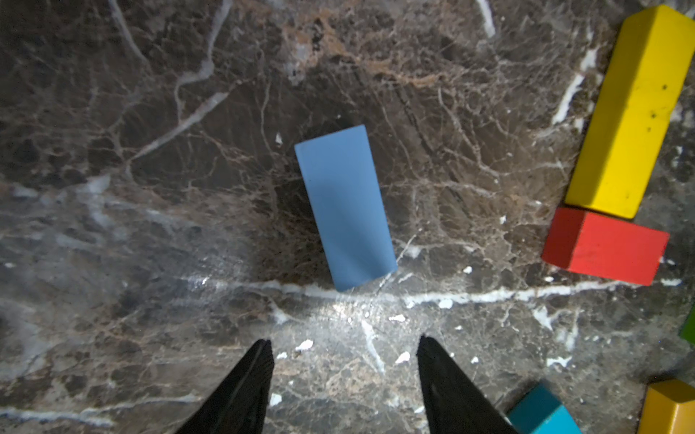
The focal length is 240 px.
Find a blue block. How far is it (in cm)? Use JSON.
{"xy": [336, 163], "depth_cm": 9.6}
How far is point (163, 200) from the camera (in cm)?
10.0
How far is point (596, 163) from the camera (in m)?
0.12
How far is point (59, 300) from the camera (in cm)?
9.9
